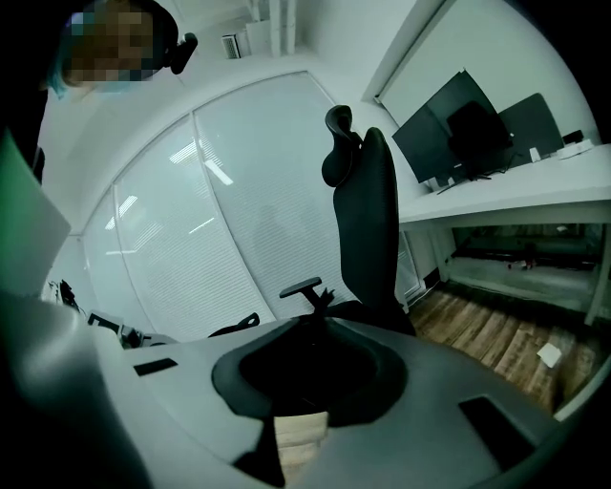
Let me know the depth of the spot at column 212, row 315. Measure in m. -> Around 0.947 m
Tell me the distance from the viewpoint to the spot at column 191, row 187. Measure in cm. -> Around 91.9 cm
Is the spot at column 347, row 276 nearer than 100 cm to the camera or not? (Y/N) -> Y
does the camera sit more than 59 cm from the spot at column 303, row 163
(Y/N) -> Y
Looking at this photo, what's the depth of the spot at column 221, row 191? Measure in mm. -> Around 945 mm
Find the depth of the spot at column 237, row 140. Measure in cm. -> Around 94.3 cm
